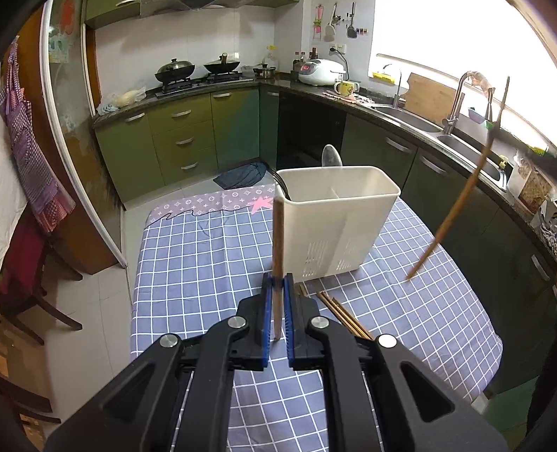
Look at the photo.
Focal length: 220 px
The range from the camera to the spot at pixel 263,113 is 61.4 in.
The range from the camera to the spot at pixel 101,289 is 38.1 in.
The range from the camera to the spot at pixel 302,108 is 46.0 in.
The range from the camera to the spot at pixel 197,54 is 54.0 in.
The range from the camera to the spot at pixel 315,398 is 7.6 in.
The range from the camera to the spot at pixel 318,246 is 10.0 in.
